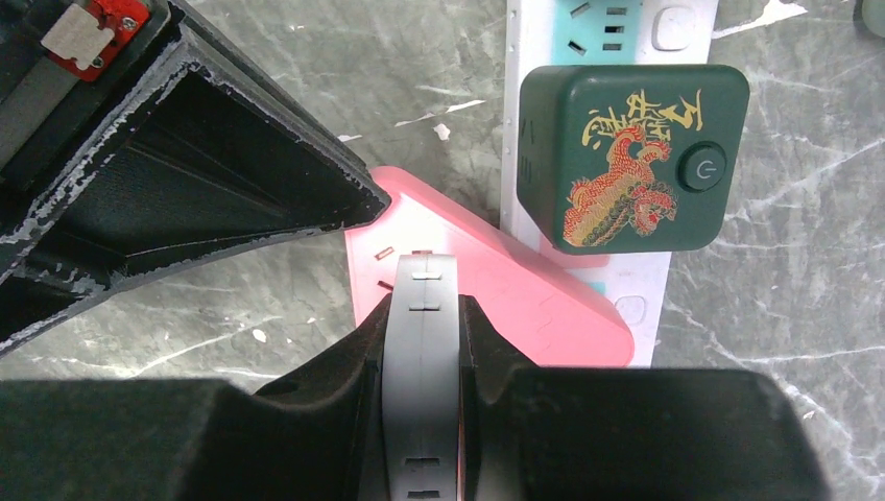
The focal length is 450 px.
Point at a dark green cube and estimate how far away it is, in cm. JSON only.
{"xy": [631, 129], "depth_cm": 12.6}
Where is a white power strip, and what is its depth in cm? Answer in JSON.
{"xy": [674, 31], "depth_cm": 17.5}
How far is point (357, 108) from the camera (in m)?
0.202
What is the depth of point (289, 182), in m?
0.130
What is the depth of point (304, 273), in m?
0.229
